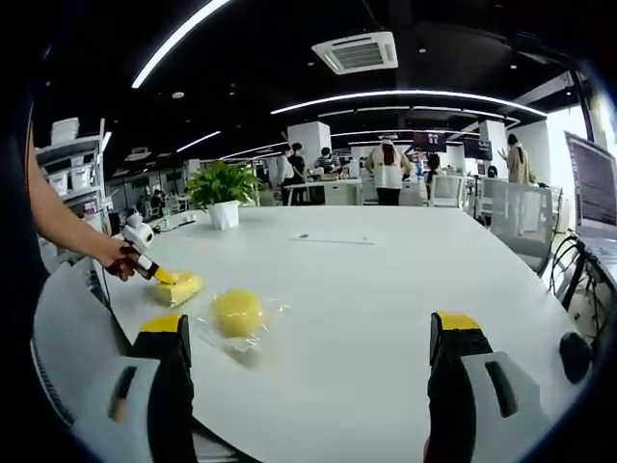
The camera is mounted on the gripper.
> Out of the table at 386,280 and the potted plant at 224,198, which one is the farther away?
the potted plant
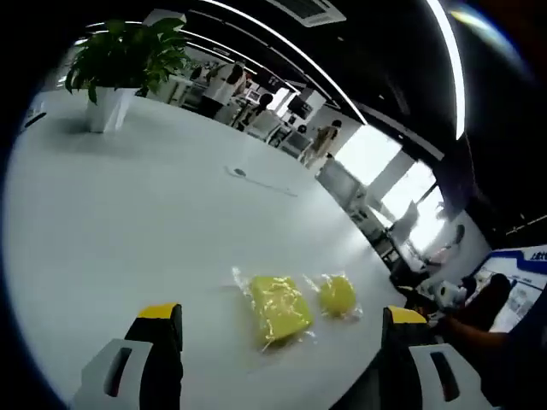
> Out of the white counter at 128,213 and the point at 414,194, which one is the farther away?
the point at 414,194
